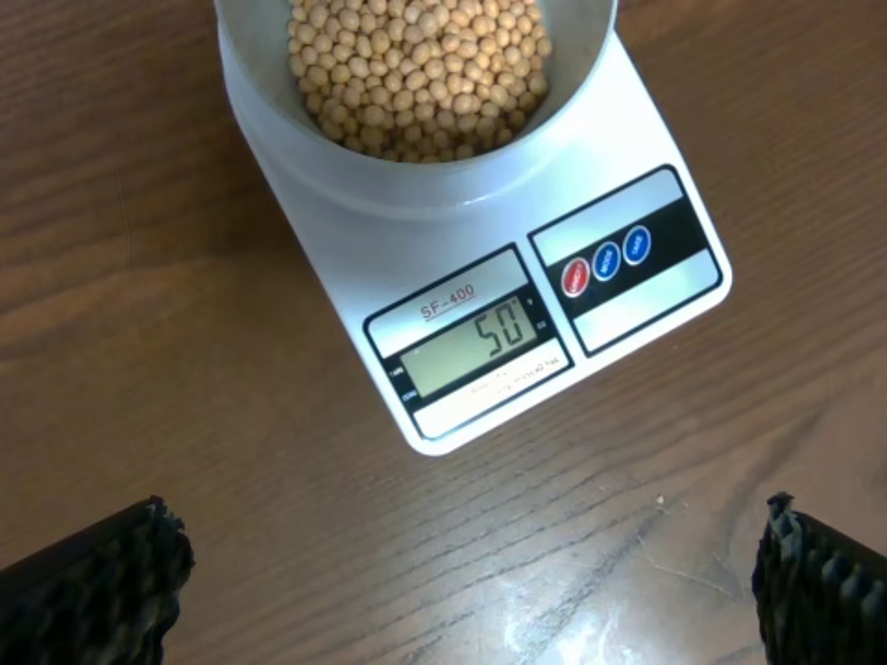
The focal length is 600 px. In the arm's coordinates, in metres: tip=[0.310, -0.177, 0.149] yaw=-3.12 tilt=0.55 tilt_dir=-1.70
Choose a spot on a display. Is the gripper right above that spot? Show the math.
Display: pixel (494, 333)
Going straight down, the gripper lands at: (438, 451)
Offset right in the picture ≈ 0.021 m
Offset up in the picture ≈ 0.047 m
Picture right, in the arm's axes = (cos(yaw), sin(yaw)) = (cos(-3.12), sin(-3.12)) = (-1.000, -0.022)
Picture up, in the arm's axes = (-sin(yaw), cos(yaw)) = (0.022, -1.000)
Move = offset right × picture right + offset up × picture up = 0.021 × (-1.000, -0.022) + 0.047 × (0.022, -1.000) = (-0.020, -0.047) m
Target = tip + move = (0.310, -0.177) + (-0.020, -0.047) = (0.290, -0.224) m
Distance to move = √((-0.020)² + (-0.047)²) = 0.051 m
Lined up (within 0.02 m)? 0.051 ≥ 0.02, so no
